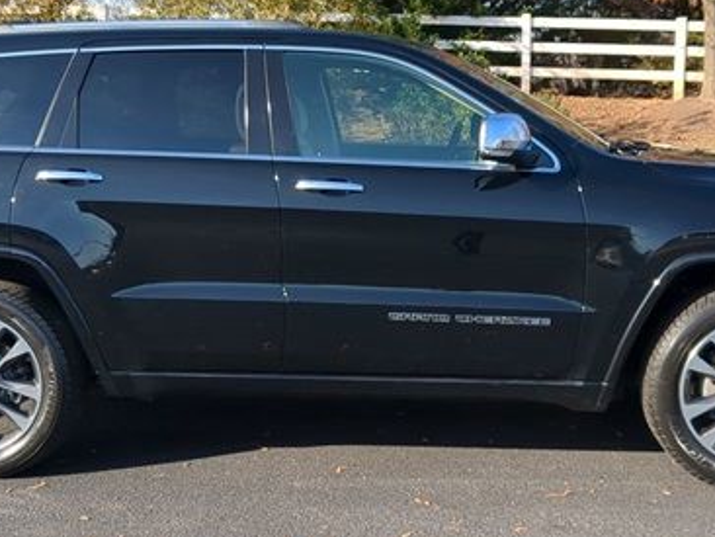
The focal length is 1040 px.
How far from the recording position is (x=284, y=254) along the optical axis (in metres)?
4.04

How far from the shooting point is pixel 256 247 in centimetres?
404

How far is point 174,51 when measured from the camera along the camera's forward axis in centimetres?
425

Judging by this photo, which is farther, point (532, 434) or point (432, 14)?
point (432, 14)

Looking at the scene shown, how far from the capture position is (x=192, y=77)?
13.9ft

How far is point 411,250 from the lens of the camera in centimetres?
399

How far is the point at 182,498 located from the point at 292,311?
0.83 metres

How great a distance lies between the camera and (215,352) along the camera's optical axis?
13.6 ft

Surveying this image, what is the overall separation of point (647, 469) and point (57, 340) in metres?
2.46

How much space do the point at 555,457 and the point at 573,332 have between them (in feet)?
2.33

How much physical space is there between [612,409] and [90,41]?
2973 mm

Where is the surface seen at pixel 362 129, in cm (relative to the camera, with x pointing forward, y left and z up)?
(435, -2, 58)

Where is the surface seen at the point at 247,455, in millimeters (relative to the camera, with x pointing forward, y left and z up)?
(4499, 470, -798)

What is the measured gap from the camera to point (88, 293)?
13.5 feet

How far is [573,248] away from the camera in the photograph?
3966 millimetres

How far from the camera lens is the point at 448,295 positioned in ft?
13.2

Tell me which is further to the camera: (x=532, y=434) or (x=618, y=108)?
(x=618, y=108)

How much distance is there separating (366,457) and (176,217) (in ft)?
4.30

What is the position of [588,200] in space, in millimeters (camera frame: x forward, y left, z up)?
(3970, -887, 262)

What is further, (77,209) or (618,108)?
(618,108)

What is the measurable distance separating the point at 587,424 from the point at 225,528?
74.4 inches
